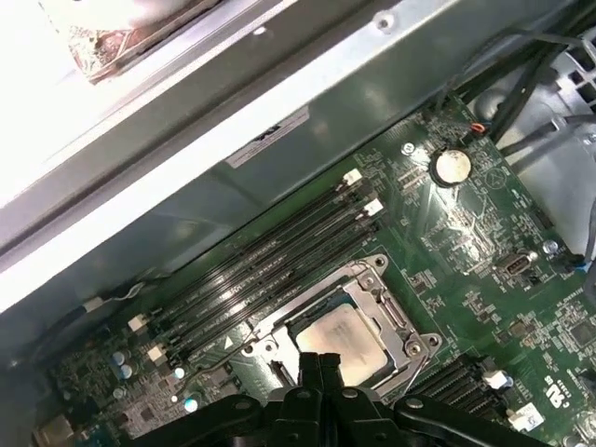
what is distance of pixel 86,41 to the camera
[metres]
0.250 m
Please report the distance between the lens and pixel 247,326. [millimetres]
221 mm
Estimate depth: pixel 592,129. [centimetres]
22.5 cm
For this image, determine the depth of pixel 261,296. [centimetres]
22.1 cm
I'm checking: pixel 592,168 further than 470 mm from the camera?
No
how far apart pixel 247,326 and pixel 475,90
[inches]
8.1 in
